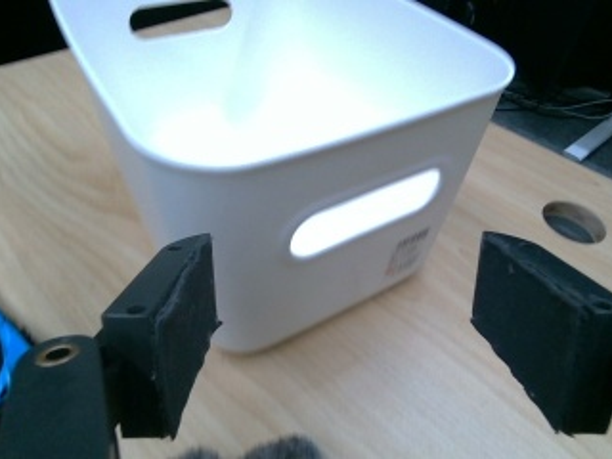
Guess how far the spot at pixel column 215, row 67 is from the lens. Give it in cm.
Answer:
37.7cm
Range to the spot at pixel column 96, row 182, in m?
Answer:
0.341m
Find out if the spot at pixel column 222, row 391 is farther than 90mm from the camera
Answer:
yes
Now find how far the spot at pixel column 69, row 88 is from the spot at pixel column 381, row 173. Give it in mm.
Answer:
407mm
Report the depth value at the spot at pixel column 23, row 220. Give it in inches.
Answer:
12.1in
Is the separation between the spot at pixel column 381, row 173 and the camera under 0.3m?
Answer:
yes
